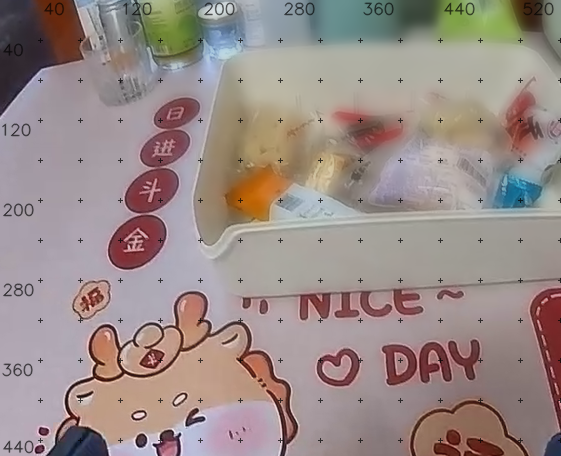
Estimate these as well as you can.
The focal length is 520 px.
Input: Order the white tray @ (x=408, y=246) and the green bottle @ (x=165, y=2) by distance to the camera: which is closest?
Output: The white tray, by the look of it.
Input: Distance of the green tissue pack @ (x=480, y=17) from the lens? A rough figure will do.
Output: Depth: 56 cm.
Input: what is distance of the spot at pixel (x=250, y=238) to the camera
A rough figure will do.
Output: 34 cm.
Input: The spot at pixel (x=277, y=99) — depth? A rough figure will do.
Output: The spot at pixel (x=277, y=99) sits about 53 cm away.
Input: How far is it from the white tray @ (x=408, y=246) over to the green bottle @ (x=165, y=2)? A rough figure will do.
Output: I get 46 cm.
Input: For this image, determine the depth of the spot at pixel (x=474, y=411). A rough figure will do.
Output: Roughly 31 cm from the viewpoint.
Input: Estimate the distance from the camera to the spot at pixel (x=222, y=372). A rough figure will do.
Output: That's 36 cm.
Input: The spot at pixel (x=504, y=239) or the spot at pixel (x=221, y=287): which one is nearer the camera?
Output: The spot at pixel (x=504, y=239) is in front.
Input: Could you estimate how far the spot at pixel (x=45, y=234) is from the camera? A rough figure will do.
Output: Roughly 49 cm.
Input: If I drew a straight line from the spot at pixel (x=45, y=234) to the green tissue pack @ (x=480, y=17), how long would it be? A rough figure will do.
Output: I'd say 55 cm.
